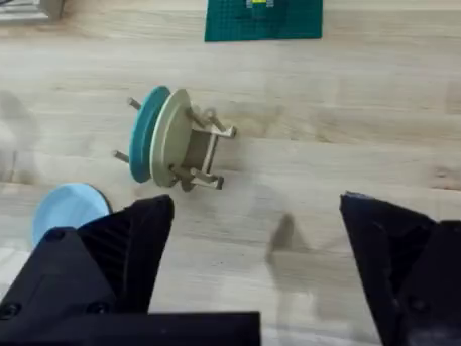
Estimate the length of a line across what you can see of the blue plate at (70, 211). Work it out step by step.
Physical span ≈ 10.8 cm
Opposite edges: (32, 222), (101, 192)
Span in pixels = √((101 - 32)² + (222 - 192)²) = 75 px
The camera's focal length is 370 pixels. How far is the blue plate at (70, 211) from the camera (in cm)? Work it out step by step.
Distance = focal length × physical span / span in pixels = 370 × 10.8 / 75 = 53.3 cm
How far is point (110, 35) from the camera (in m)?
0.550
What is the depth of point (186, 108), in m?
0.419
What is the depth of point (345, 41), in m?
0.481
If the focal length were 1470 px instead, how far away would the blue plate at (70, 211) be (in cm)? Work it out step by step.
Distance = focal length × physical span / span in pixels = 1470 × 10.8 / 75 = 211.7 cm
